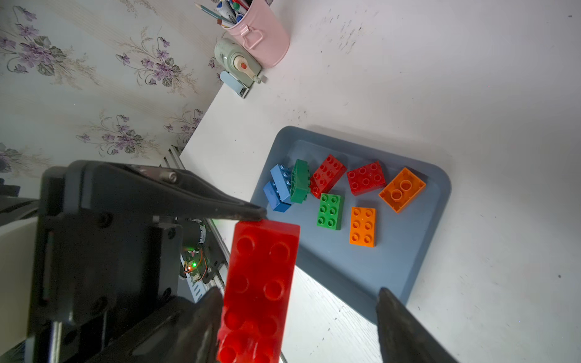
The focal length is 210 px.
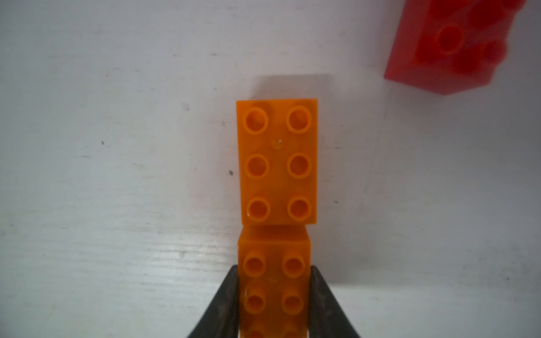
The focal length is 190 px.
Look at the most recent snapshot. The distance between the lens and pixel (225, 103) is 0.091 m.
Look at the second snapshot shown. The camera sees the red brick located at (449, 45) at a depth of 0.071 m.
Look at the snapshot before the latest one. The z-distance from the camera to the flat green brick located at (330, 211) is 0.315 m.
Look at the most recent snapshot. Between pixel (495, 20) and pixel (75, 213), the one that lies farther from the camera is pixel (75, 213).
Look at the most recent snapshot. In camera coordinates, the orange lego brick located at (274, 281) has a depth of 0.082 m.
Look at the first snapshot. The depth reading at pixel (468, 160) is 0.252 m.
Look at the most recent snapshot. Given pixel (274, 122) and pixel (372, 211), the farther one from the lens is pixel (372, 211).
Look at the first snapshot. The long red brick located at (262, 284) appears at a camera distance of 0.107 m.
